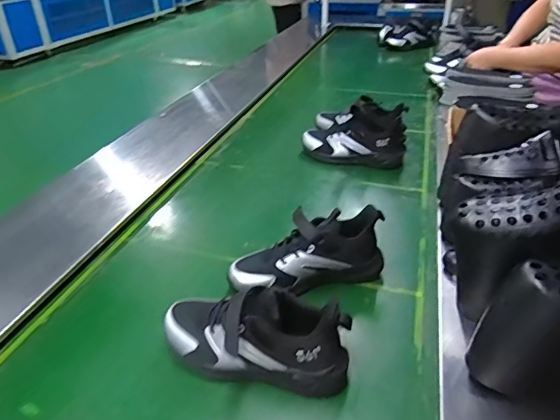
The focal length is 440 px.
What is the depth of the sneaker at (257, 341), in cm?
54.2
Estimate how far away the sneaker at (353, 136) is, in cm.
105.5
